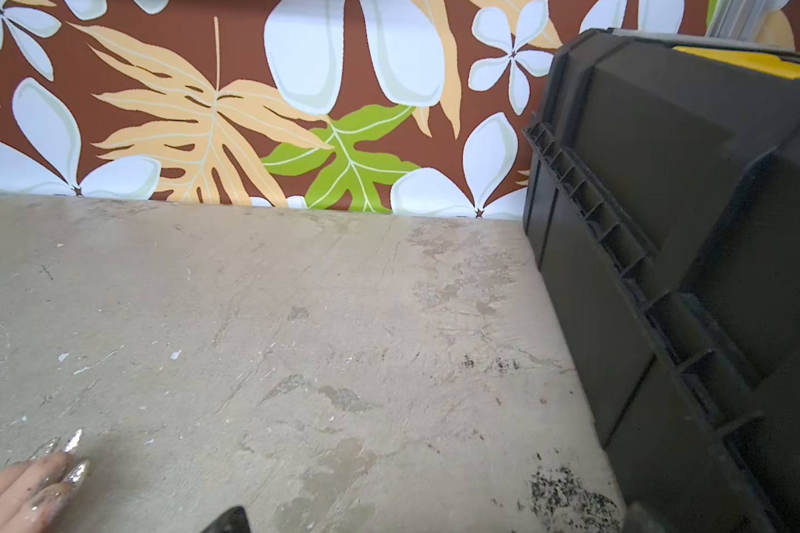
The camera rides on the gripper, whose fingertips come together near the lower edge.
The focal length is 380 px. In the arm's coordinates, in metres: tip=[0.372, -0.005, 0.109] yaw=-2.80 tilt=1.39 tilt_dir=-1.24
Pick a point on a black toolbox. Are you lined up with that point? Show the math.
Black toolbox: pixel (746, 220)
Spot straight below the gripper: below the picture
Gap right in the picture ~ 0.105 m
Gap up in the picture ~ 0.078 m
Picture right, in the arm's axes = (cos(yaw), sin(yaw)) = (cos(-2.80), sin(-2.80)) = (-0.942, -0.335)
Picture up, in the arm's axes = (-sin(yaw), cos(yaw)) = (0.335, -0.942)
Move = gap right * picture right + gap up * picture up = 0.105 * (-0.942, -0.335) + 0.078 * (0.335, -0.942) = (-0.073, -0.109) m
New position = tip + move = (0.372, -0.005) + (-0.073, -0.109) = (0.299, -0.114) m
Distance to move = sqrt((-0.073)**2 + (-0.109)**2) = 0.131 m
Lined up (within 0.02 m)? 0.131 >= 0.02, so no
